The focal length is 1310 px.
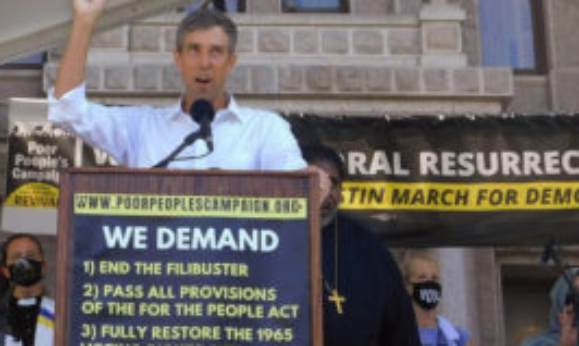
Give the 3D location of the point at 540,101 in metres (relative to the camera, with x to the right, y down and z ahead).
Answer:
(2.43, -0.69, 13.02)

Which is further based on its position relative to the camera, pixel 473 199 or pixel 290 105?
pixel 290 105

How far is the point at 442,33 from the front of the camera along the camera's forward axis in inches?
477

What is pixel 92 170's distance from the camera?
372 centimetres

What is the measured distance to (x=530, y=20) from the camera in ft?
44.6

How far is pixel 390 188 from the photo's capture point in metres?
9.34

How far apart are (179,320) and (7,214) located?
5.79m

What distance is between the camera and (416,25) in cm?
1224

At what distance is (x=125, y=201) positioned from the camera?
3.70 m

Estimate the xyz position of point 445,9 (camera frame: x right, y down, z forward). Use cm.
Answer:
(140, -148, 1216)

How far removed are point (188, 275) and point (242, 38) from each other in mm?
8493

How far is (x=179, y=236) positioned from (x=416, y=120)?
233 inches

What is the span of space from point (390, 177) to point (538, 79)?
4.22 m

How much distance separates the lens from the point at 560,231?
937 cm

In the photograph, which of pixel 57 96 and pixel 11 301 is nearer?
pixel 57 96

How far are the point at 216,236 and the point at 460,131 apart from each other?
5.96 meters

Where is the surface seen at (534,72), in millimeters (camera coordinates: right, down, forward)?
(2401, -979, 13236)

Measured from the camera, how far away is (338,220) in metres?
4.54

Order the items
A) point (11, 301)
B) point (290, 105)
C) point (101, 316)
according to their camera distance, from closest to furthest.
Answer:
point (101, 316), point (11, 301), point (290, 105)

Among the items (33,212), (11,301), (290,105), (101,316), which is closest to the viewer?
(101,316)

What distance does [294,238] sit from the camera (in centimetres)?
374

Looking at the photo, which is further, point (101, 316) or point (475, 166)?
point (475, 166)

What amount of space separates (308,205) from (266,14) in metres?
8.64
